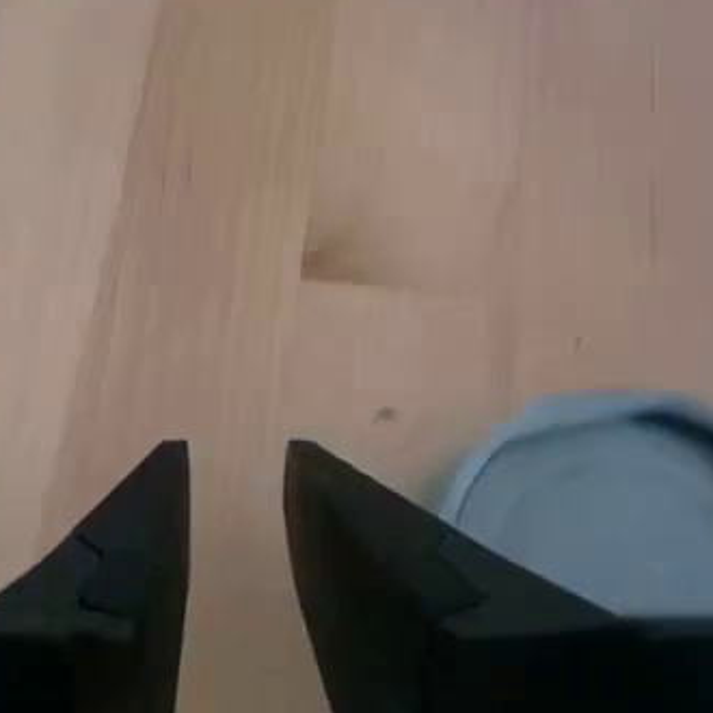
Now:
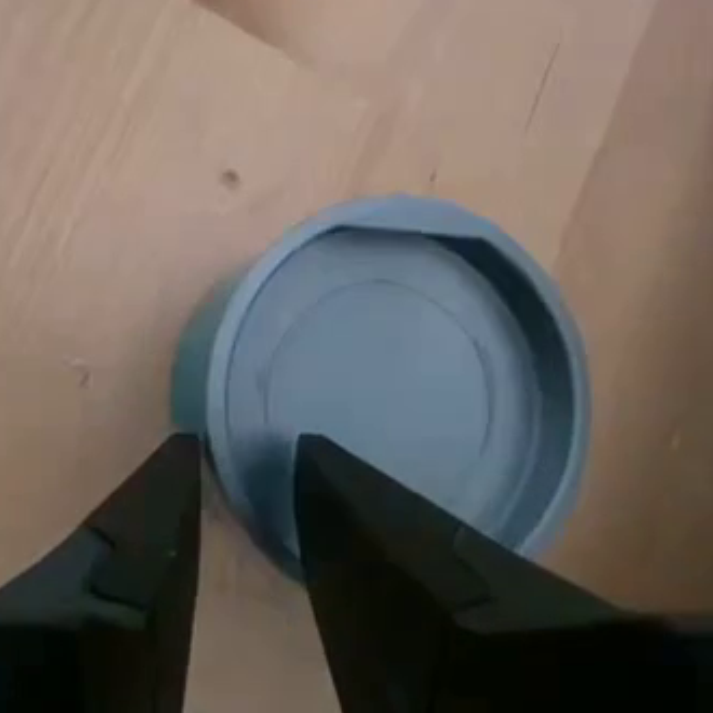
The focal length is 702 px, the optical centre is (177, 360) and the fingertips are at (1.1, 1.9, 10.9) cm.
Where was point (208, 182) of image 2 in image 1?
[369, 424]
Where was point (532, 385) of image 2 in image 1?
out of view
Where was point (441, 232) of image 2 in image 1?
[620, 414]
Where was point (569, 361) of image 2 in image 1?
out of view
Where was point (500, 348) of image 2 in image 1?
out of view
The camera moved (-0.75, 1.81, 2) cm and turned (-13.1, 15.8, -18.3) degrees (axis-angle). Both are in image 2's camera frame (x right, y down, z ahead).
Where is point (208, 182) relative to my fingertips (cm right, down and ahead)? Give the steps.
In image 1: (369, 424)
Lens distortion: small
With the camera's turn undone = (369, 424) rotated by (13.1, -15.8, 18.3) degrees = (170, 290)
Disparity in y = 290 − 182 = 108 px
Pixels from centre = 290 − 360 = -70 px
Depth = (focal length × move down − pixels from centre × move ahead) / disparity = (702 × 1.81 − (-70) × 2) / 108 = (1270.62 − (-140)) / 108 = 1410.62 / 108 = 13.1 cm
Right of the camera = (x − centre x) × depth / focal length = (208 − 177) × 13.1 / 702 = 0.6 cm
Down from the camera = (y − centre y) × depth / focal length = (182 − 360) × 13.1 / 702 = -3.3 cm
Offset = (right, down, depth) − fingertips = (0.6, -3.3, 13.1) − (1.1, 1.9, 10.9) = (-0.5, -5.2, 2.2) cm
Would the fingertips close on that exact spot? no
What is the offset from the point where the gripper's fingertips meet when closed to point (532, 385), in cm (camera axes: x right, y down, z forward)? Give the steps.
In image 1: out of view, so can't triangulate
Estimated depth ≈ 12.1 cm
Right of the camera = (x − centre x) × depth / focal length = (532 − 177) × 12.1 / 702 = 6.1 cm
Down from the camera = (y − centre y) × depth / focal length = (385 − 360) × 12.1 / 702 = 0.4 cm
Offset = (right, down, depth) − fingertips = (6.1, 0.4, 12.1) − (1.1, 1.9, 10.9) = (5.0, -1.5, 1.2) cm
Would the fingertips close on that exact spot? no
